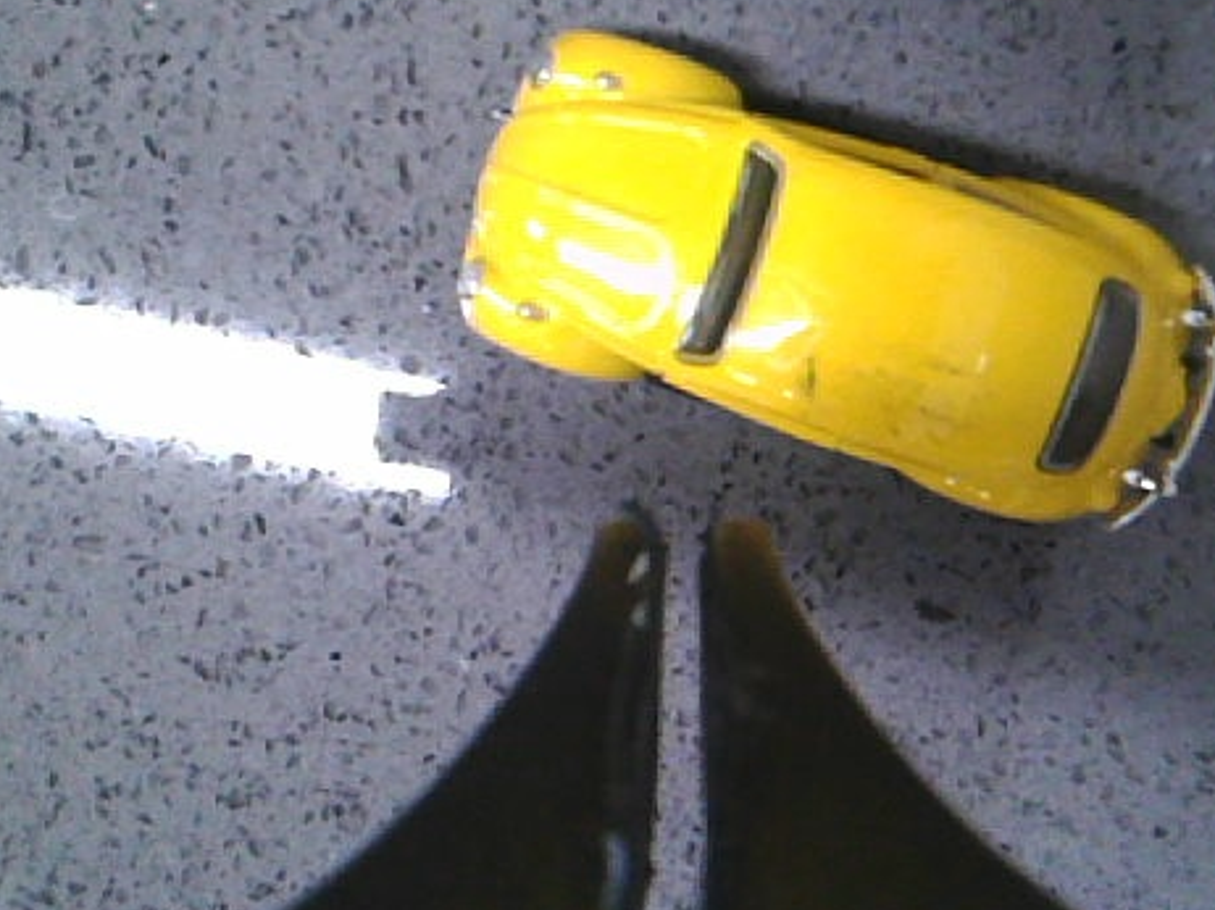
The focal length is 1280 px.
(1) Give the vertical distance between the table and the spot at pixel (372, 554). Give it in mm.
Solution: roughly 0 mm
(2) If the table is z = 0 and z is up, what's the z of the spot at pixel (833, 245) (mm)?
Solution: roughly 39 mm
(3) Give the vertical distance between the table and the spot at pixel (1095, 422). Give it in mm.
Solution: roughly 31 mm
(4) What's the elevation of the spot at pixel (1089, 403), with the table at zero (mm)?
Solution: roughly 33 mm
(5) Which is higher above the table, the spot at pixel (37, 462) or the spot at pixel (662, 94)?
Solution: the spot at pixel (662, 94)
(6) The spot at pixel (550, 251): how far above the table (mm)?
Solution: roughly 25 mm
